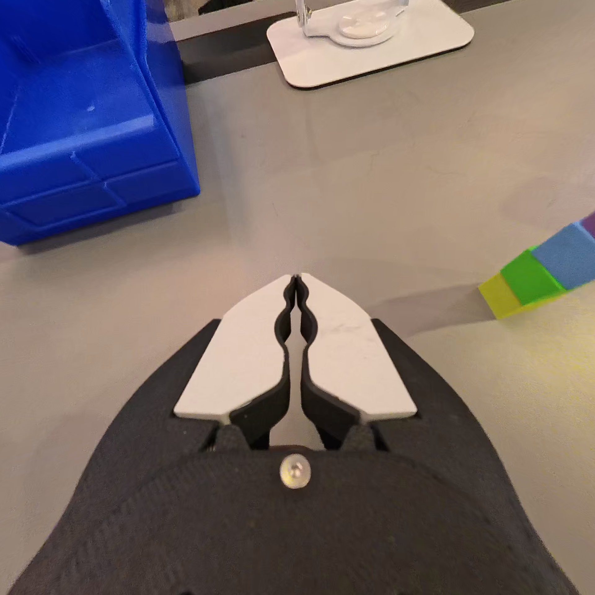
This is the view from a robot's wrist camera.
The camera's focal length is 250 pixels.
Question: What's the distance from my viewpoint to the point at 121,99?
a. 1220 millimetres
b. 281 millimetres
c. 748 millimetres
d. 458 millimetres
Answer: b

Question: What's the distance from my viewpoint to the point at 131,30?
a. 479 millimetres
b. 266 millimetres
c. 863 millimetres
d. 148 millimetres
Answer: d

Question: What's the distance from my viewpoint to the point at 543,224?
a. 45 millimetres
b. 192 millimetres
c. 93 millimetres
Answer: b

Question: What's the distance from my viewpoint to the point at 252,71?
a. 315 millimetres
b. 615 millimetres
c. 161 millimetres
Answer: a

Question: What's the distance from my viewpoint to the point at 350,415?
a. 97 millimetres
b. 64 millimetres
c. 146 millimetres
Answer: b

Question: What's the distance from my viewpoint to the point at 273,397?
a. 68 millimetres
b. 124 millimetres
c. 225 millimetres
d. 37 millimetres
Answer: a

